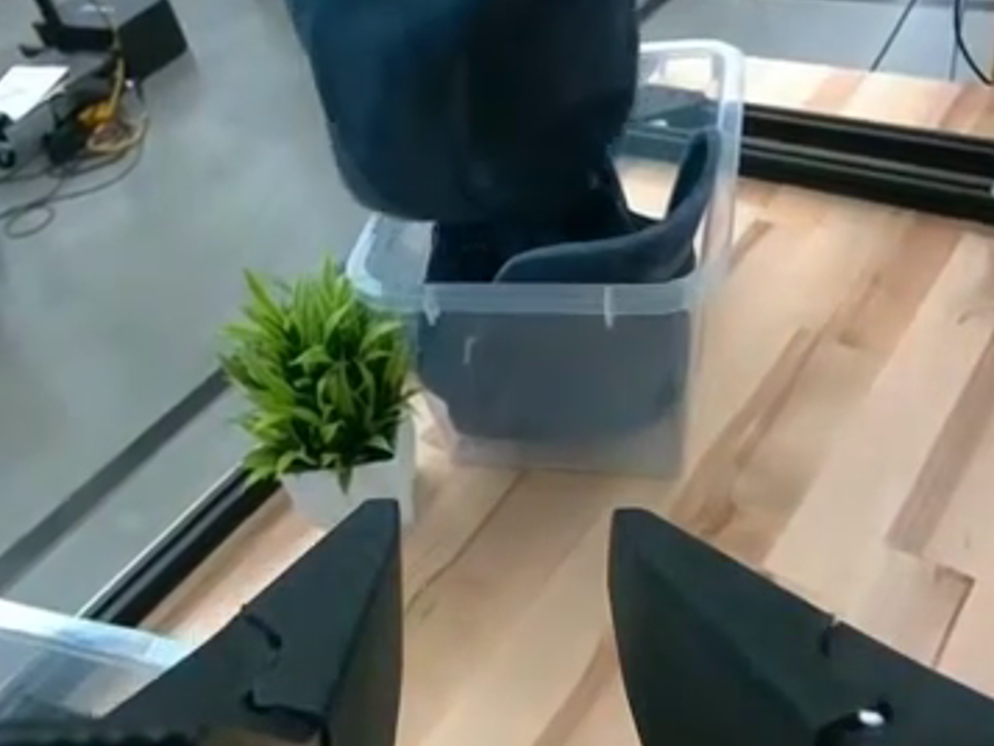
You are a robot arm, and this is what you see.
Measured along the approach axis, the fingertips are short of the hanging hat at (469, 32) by 0.30 meters.
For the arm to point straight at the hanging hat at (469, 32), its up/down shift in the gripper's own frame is 0.07 meters up.
